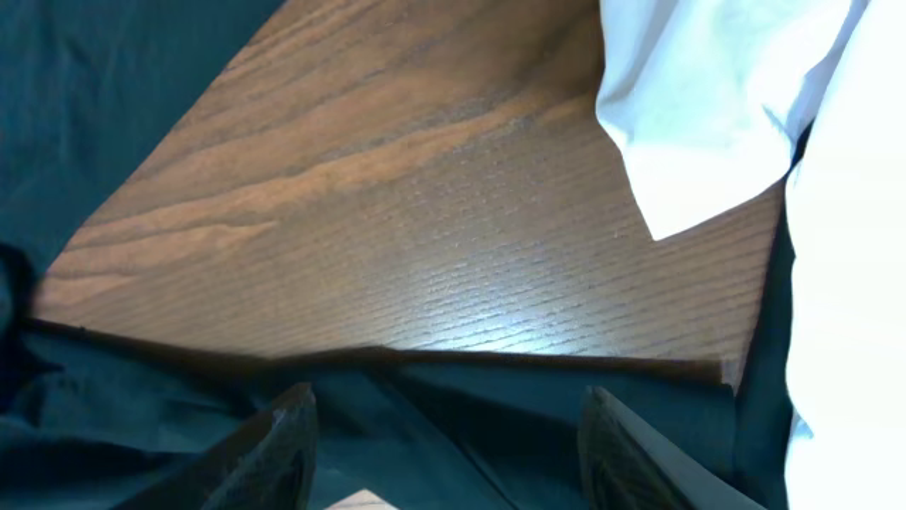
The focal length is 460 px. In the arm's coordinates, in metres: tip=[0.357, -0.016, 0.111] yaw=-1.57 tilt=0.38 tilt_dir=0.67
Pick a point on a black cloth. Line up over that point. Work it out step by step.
Black cloth: at (448, 432)
Where the gripper would land: (514, 294)
Offset right in the picture ~ -0.029 m
Offset up in the picture ~ -0.070 m
Picture right, in the arm's axes = (cos(yaw), sin(yaw)) = (cos(-1.57), sin(-1.57)) = (0.001, -1.000)
Picture up, in the arm's axes = (-sin(yaw), cos(yaw)) = (1.000, 0.001)
Move = offset right * picture right + offset up * picture up = -0.029 * (0.001, -1.000) + (-0.070) * (1.000, 0.001) = (-0.070, 0.029) m
Goal = tip + move = (0.357, -0.016) + (-0.070, 0.029) = (0.287, 0.013) m
Length of the move = sqrt((-0.070)**2 + 0.029**2) = 0.076 m
Lined up before the move (within 0.02 m)? 0.076 >= 0.02, so no
